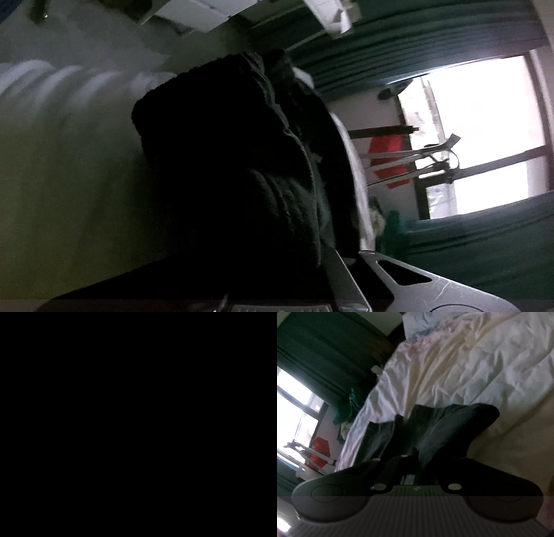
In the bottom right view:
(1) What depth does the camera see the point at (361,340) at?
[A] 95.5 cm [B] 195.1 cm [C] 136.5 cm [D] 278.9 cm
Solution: C
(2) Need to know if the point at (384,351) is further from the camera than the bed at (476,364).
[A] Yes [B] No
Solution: A
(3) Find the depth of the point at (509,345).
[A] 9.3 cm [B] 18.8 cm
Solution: B
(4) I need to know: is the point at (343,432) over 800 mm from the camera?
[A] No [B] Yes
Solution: B
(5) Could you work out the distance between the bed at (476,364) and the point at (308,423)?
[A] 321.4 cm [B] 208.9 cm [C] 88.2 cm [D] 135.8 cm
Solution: B
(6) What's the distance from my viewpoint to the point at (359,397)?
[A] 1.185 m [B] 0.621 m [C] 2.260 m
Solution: A
